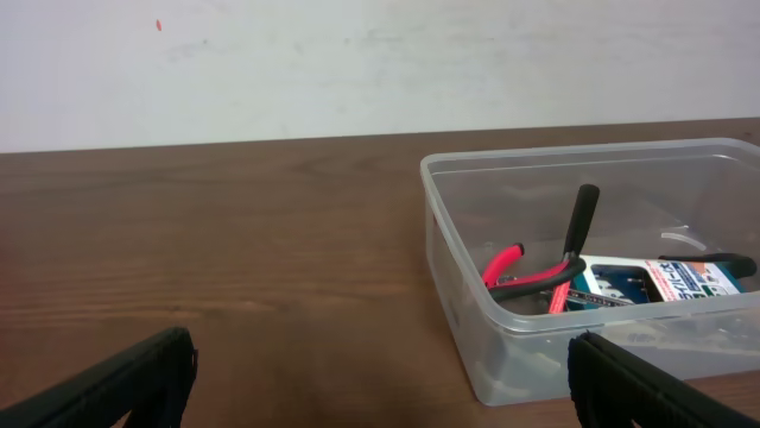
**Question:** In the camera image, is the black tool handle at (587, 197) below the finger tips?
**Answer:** no

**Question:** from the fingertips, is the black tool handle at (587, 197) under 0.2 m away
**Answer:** no

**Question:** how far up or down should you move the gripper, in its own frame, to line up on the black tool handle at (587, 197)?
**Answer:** down: 0.064 m

